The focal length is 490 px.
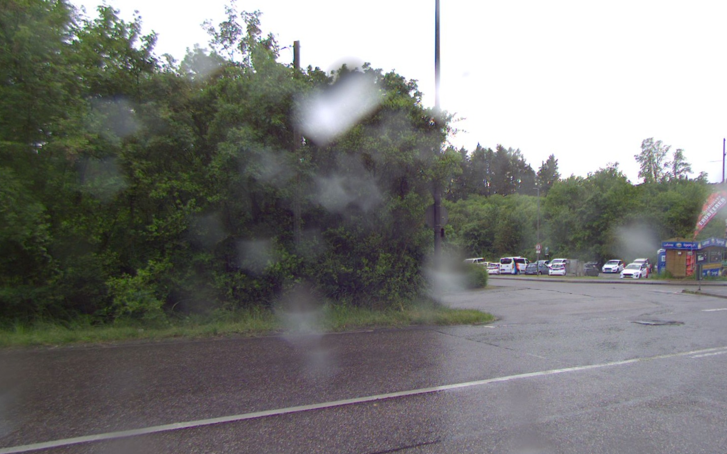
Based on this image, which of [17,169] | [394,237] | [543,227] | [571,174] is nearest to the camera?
[17,169]

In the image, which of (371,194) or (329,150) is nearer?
(371,194)

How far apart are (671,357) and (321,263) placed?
6.94m

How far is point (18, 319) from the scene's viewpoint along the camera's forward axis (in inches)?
348

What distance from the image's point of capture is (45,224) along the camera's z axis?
8.82 m

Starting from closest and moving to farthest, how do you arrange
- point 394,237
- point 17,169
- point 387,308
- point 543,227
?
point 17,169
point 387,308
point 394,237
point 543,227

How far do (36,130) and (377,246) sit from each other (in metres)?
7.63

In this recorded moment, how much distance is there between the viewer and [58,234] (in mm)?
9006

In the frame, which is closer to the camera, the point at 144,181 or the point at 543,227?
the point at 144,181

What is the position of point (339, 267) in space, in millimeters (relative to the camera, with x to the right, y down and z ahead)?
(-525, 877, 11019)

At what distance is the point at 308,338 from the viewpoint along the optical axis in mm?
10314

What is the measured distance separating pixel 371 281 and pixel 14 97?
7.44 metres

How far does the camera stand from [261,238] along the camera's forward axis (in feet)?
37.4

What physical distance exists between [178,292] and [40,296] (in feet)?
9.24

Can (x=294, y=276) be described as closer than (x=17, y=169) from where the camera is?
No

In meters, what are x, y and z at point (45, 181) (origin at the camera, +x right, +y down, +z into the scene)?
(-5.40, -0.73, 8.82)

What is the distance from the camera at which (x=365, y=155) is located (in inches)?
416

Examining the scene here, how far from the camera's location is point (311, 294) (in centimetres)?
1088

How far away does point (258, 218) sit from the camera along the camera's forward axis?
11241 mm

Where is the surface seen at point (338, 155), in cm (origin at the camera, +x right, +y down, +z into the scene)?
(-60, -168, 1217)

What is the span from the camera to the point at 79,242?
31.3 ft

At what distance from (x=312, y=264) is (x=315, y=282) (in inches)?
15.0

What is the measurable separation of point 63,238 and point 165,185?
8.47 ft
